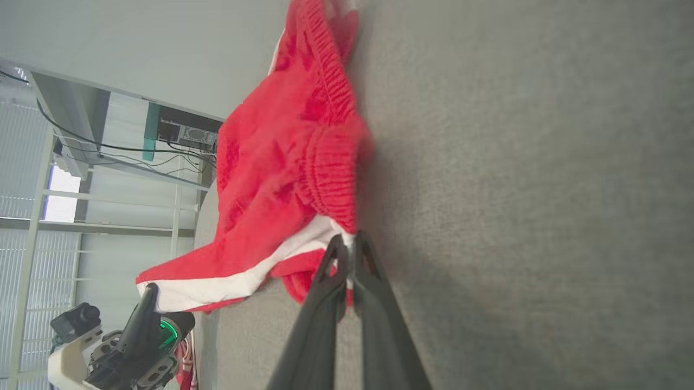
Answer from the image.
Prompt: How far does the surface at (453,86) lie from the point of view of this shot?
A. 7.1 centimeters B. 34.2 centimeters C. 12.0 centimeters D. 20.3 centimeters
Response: C

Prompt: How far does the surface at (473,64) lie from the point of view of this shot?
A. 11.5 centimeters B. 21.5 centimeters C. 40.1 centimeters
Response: A

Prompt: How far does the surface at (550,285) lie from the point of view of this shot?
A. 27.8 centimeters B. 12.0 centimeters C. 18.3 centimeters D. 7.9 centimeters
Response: D

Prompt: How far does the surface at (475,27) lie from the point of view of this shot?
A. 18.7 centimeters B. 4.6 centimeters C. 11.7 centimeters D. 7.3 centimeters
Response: C

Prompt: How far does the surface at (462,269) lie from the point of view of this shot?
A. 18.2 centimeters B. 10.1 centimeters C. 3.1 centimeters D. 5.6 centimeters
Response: B

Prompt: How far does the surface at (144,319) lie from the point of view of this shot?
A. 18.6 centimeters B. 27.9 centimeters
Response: B

